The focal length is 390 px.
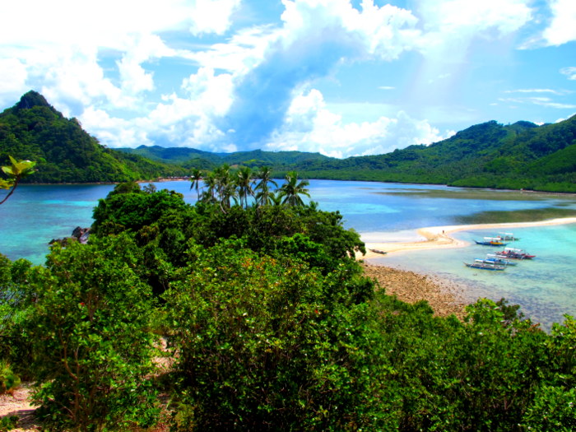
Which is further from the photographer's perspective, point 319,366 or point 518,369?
point 518,369

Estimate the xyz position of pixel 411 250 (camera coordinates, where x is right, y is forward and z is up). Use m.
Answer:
(15.27, 48.00, -4.26)

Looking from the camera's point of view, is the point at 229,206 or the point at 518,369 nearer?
the point at 518,369

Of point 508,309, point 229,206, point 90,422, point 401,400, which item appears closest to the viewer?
point 90,422

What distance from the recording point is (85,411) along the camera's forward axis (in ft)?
21.3

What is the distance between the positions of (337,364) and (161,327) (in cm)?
813

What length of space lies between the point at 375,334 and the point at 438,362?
2.30 metres

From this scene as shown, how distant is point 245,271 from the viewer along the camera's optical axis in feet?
29.0

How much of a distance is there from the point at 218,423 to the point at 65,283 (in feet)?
13.0

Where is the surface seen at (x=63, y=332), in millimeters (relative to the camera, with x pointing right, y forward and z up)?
(-3885, 6742, -2010)

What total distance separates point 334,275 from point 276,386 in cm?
267

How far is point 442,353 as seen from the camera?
9.23m

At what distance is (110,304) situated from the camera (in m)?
7.89

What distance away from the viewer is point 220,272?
9367 mm

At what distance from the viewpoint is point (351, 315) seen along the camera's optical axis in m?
7.53

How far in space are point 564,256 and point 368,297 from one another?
121ft

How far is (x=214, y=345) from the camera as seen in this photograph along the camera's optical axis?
7.29 m

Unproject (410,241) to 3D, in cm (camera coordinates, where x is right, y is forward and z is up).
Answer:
(1705, 5431, -356)

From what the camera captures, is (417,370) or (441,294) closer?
(417,370)

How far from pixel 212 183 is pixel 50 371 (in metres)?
42.3

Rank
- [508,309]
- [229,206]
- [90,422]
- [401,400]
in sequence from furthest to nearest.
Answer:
[229,206] > [508,309] > [401,400] > [90,422]

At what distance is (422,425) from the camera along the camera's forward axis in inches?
341

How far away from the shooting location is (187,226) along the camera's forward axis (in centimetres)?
2927
